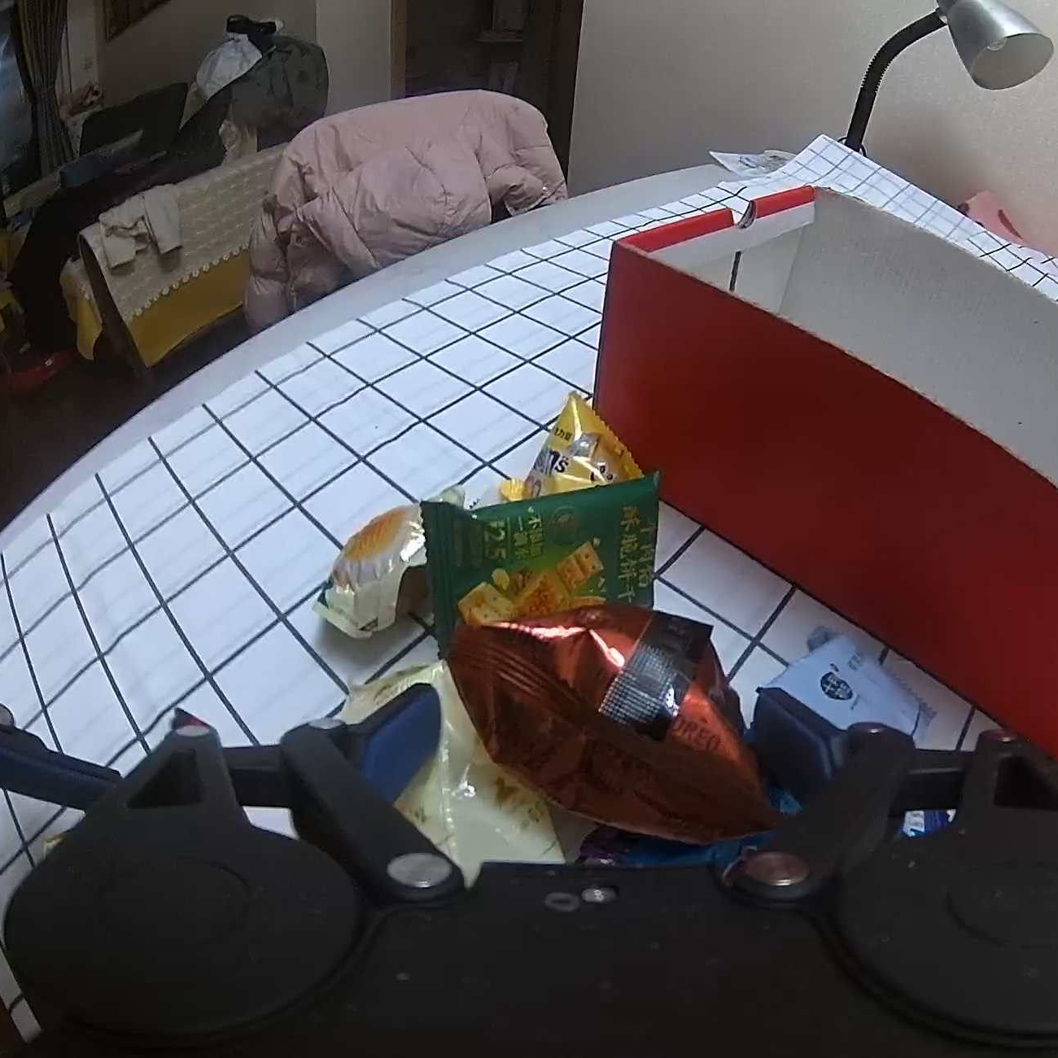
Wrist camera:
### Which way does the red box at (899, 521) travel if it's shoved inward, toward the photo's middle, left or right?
Left.

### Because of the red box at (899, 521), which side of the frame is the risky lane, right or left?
Right.

